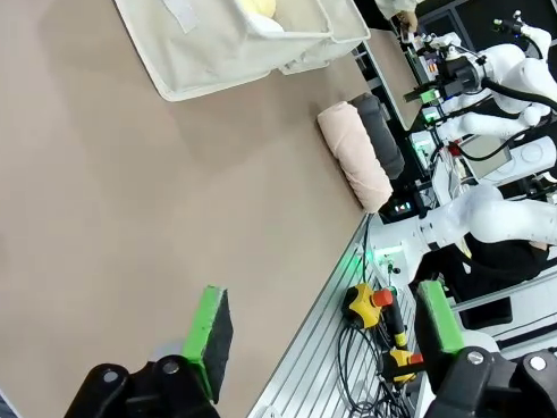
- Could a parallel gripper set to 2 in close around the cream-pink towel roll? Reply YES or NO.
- NO
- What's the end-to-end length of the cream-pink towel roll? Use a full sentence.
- At full length, the cream-pink towel roll measures close to 8.5 in.
